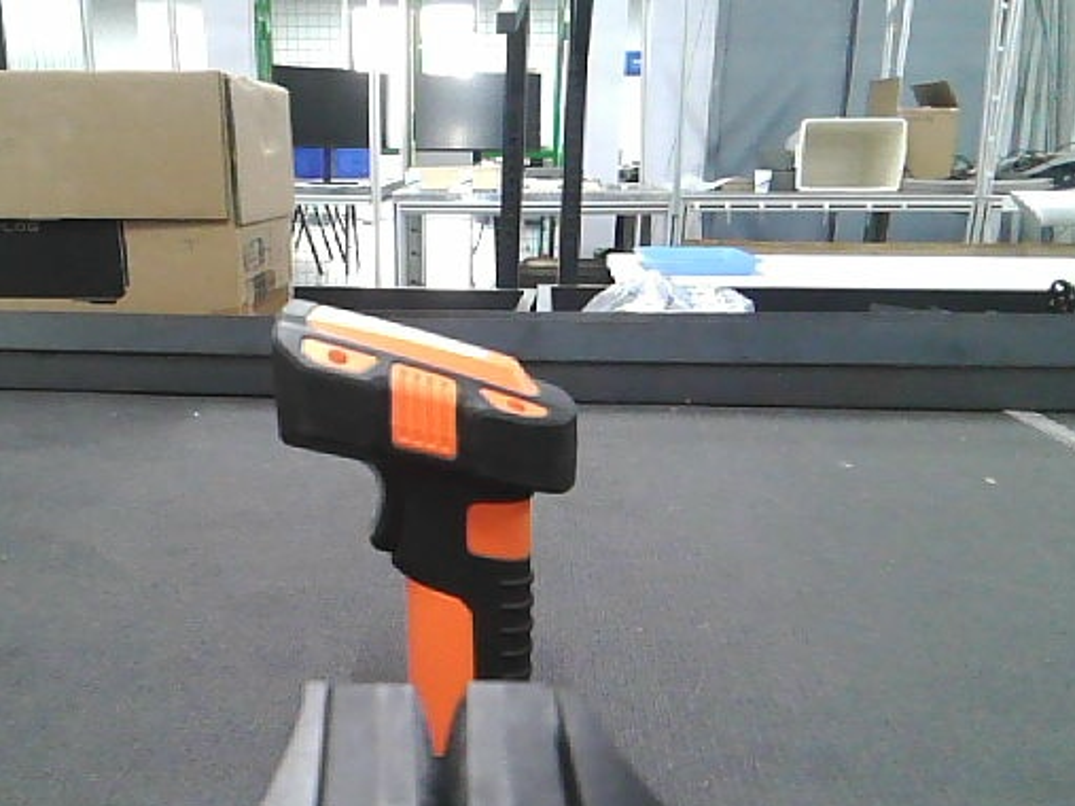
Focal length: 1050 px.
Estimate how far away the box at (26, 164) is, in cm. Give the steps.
Actual size ~ 21.8 cm
Endpoints: (26, 73), (26, 308)
Size in the image = 308 - 73 = 235 px
Distance from the camera = focal length * actual size / size in the image = 1050 * 21.8 / 235 = 97.4 cm
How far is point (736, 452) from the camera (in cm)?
82.6
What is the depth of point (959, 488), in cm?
73.9
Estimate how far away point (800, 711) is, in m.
0.460
